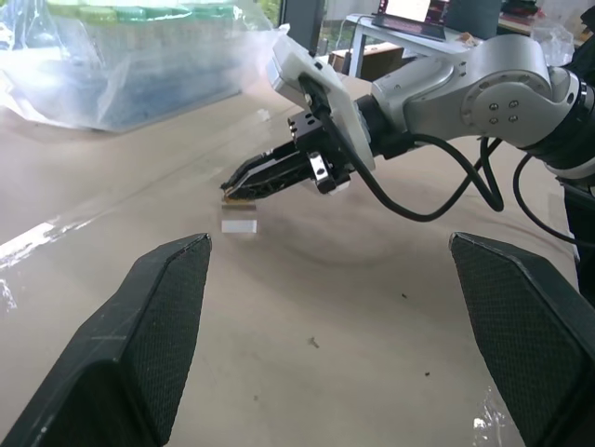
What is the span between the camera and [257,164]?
30.1cm

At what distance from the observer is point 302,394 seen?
205mm

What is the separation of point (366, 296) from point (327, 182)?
89 mm

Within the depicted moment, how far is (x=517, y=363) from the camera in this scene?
71 mm

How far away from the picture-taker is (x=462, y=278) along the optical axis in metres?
0.10

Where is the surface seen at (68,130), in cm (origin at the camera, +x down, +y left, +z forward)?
(-10.3, 25.6, 40.5)

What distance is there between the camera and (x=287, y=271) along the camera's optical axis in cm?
28.0

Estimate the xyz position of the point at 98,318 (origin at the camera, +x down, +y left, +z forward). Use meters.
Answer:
(0.016, 0.034, 0.062)

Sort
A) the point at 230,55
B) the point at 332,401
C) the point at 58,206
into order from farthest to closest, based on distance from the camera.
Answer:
the point at 230,55
the point at 58,206
the point at 332,401

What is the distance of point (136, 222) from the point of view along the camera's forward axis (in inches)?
11.82

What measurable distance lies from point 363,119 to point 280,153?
71 mm

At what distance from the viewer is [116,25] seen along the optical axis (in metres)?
0.36

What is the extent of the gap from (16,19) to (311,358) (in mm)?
414

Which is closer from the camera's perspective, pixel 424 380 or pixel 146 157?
pixel 424 380

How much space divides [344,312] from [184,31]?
375 millimetres

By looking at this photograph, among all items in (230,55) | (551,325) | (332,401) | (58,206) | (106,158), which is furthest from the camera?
(230,55)

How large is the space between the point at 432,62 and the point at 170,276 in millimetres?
261

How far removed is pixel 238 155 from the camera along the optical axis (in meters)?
0.41

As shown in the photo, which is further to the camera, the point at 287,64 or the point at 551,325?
the point at 287,64

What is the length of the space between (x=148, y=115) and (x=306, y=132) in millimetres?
261

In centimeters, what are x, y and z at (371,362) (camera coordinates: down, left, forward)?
(8.8, -4.6, 22.8)

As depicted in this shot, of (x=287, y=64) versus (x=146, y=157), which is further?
(x=146, y=157)

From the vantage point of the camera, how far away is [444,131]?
0.27m
